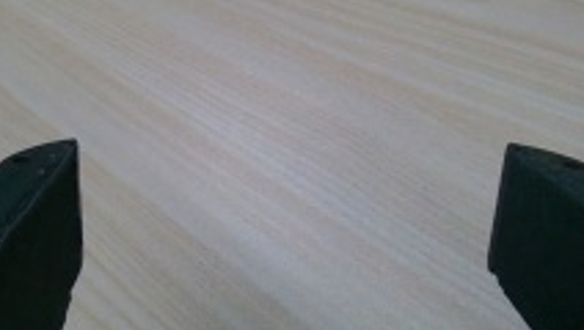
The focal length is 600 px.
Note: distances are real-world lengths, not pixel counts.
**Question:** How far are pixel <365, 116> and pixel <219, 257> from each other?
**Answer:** Roughly 63 mm.

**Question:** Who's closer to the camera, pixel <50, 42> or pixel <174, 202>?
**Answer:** Pixel <174, 202> is the nearer one.

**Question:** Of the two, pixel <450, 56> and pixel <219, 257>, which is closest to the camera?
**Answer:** Pixel <219, 257> is nearer the lens.

